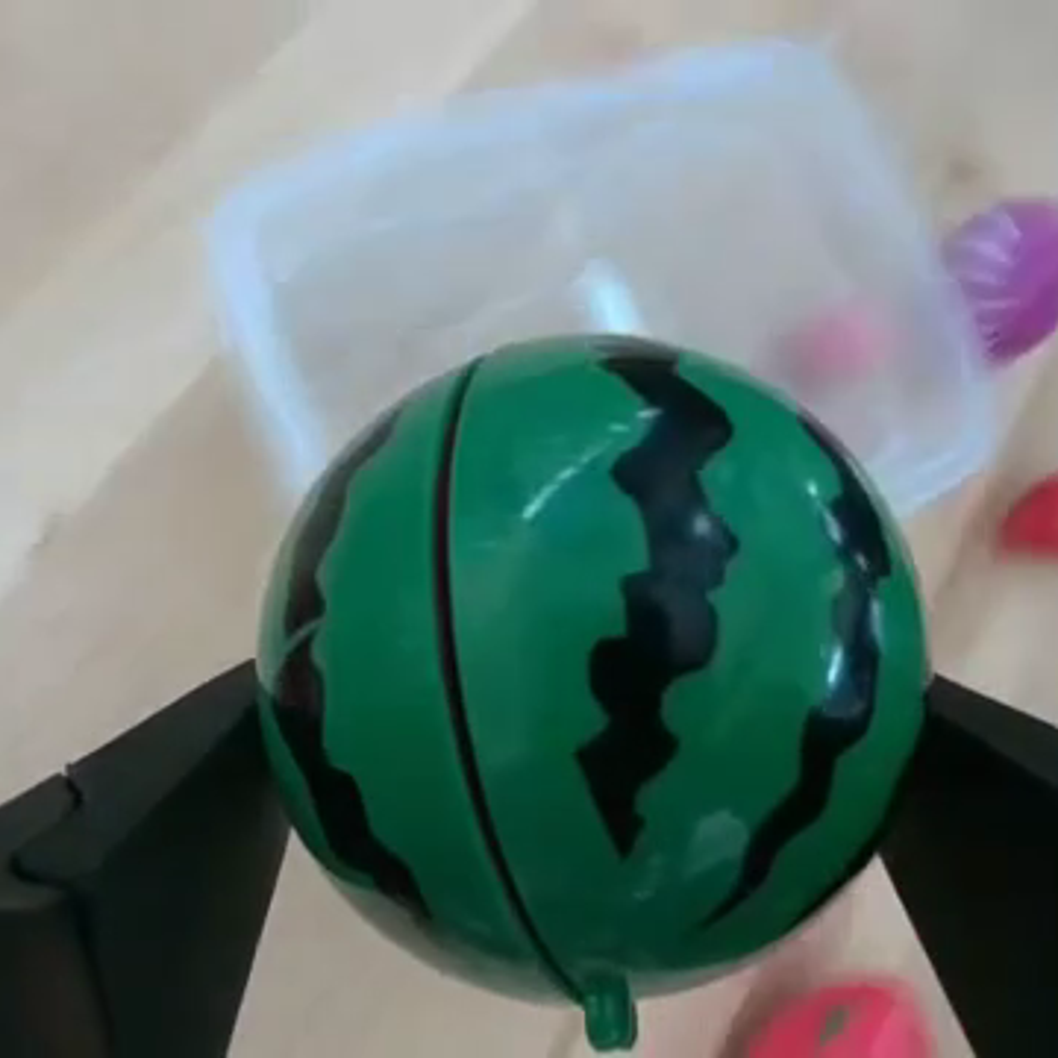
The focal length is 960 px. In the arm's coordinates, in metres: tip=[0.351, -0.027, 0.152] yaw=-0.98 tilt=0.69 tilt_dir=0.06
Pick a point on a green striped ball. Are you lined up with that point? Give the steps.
Green striped ball: pixel (595, 662)
Going straight down, the gripper lands at: (586, 705)
Error right in the picture ~ -0.016 m
Error up in the picture ~ 0.001 m
Picture right, in the arm's axes = (cos(yaw), sin(yaw)) = (cos(-0.98), sin(-0.98)) = (0.557, -0.830)
Picture up, in the arm's axes = (-sin(yaw), cos(yaw)) = (0.830, 0.557)
Move = error right * picture right + error up * picture up = -0.016 * (0.557, -0.830) + 0.001 * (0.830, 0.557) = (-0.008, 0.014) m
New position = tip + move = (0.351, -0.027) + (-0.008, 0.014) = (0.343, -0.013) m
Length of the move = sqrt((-0.008)**2 + 0.014**2) = 0.016 m
Lined up (within 0.02 m)? 0.016 < 0.02, so yes
